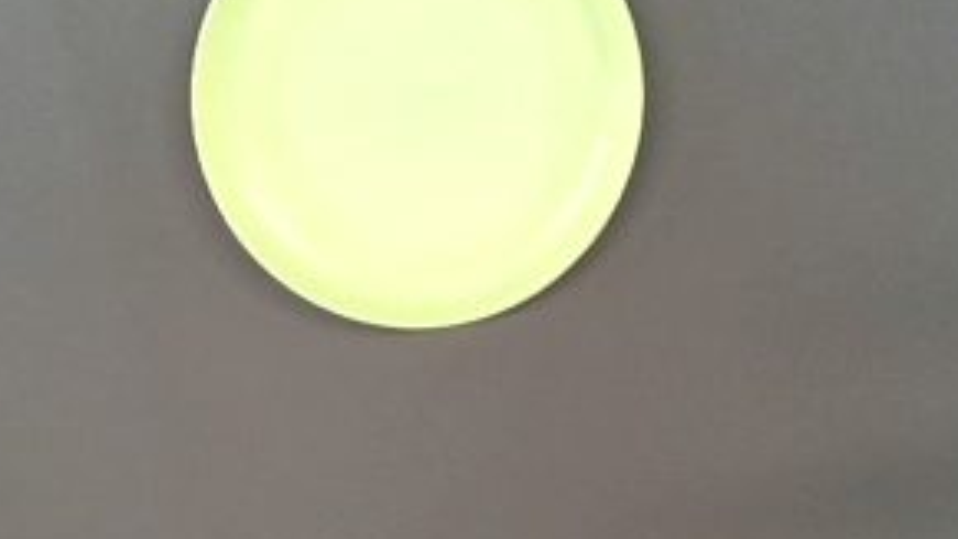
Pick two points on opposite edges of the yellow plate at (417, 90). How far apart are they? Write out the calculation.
Physical size ≈ 18.6 cm
Opposite edges: (189, 95), (642, 95)
Size in the image = 642 − 189 = 453 px
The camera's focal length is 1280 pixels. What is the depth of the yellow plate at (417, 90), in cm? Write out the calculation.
Depth = focal length × physical size ÷ size in the image = 1280 × 18.6 ÷ 453 = 52.6 cm
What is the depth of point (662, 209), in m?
0.547
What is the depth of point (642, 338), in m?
0.565
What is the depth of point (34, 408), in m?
0.588
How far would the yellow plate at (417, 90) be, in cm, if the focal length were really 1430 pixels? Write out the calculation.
Depth = focal length × physical size ÷ size in the image = 1430 × 18.6 ÷ 453 = 58.7 cm
